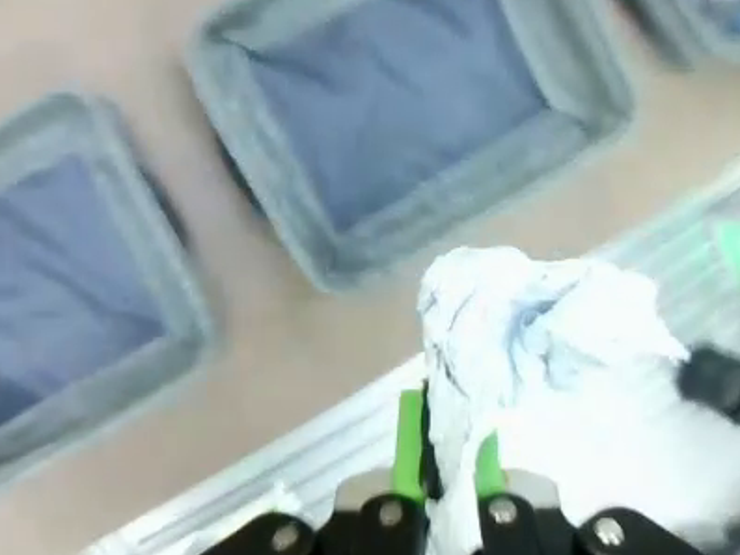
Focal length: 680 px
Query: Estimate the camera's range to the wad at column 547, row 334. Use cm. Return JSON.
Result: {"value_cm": 13.2}
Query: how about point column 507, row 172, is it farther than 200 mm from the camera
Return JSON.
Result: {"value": true}
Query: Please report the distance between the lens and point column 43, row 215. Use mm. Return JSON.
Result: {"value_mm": 483}
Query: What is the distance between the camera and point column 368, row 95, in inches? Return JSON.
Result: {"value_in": 20.2}
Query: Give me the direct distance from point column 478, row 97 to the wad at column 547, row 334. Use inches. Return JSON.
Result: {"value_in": 16.8}
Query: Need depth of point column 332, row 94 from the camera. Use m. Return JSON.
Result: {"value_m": 0.507}
